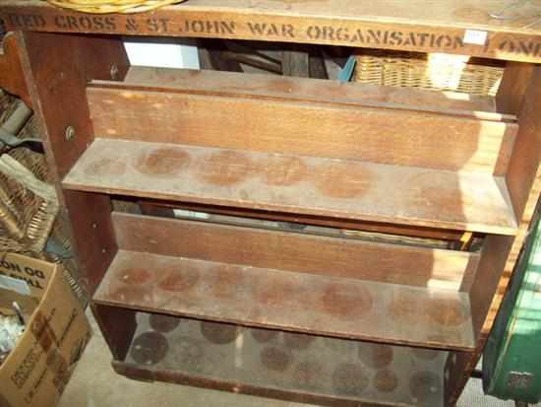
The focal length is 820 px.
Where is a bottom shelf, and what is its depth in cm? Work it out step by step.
Location: (281, 363)
Edges: (131, 348), (441, 380)
Span in the image = √((441 − 131)² + (380 − 348)²) = 312 px
Real span ≈ 81.6 cm
Distance = focal length × real span / span in the image = 820 × 81.6 / 312 = 214.5 cm
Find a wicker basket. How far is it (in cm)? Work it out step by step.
Location: (430, 72)
Edges: (357, 66), (501, 78)
Span in the image = √((501 − 357)² + (78 − 66)²) = 144 px
Real span ≈ 33.7 cm
Distance = focal length × real span / span in the image = 820 × 33.7 / 144 = 191.9 cm
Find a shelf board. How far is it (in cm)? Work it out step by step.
Location: (295, 186)
Edges: (75, 167), (511, 210)
Span in the image = √((511 − 75)² + (210 − 167)²) = 438 px
Real span ≈ 91.2 cm
Distance = focal length × real span / span in the image = 820 × 91.2 / 438 = 170.7 cm
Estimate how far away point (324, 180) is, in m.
1.718
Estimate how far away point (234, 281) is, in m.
1.997
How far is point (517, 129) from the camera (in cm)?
163.2
